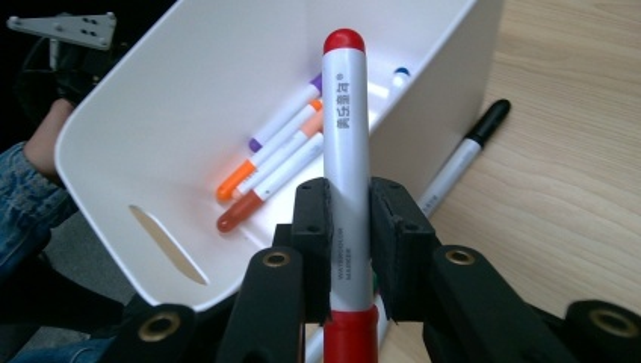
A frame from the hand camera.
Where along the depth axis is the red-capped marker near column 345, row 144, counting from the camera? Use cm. 9.5 cm.
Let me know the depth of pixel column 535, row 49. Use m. It's 0.286 m away.
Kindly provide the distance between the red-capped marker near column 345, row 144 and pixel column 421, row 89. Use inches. Roughly 2.8 in.
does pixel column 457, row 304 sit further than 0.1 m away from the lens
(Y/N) N.
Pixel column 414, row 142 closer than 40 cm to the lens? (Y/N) Y.
